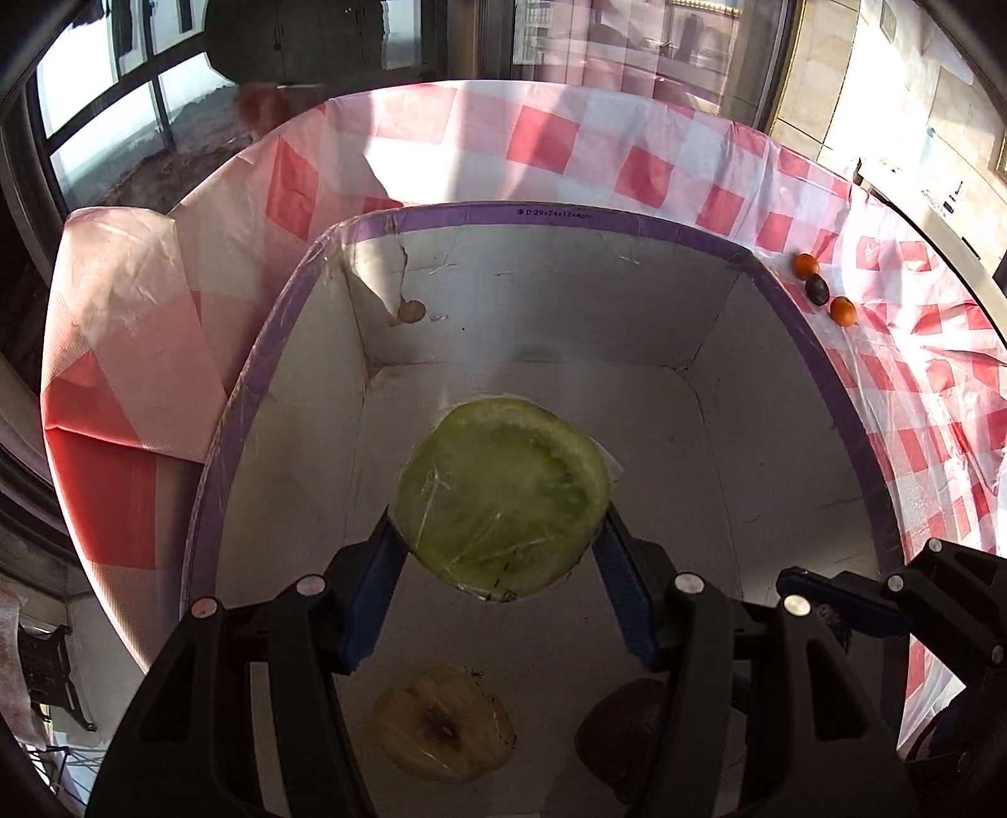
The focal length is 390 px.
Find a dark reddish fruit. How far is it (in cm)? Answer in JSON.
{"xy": [816, 288], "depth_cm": 35.3}
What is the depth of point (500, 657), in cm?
17.5
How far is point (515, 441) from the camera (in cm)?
11.2
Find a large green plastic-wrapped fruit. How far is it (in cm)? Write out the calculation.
Pixel: (501, 501)
Edges: (419, 446), (583, 552)
Apparent span = √((583 - 419)² + (552 - 446)²) = 195 px
Real span ≈ 5.5 cm
Distance = focal length · real span / apparent span = 390 · 5.5 / 195 = 11.0 cm
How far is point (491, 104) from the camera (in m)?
0.25
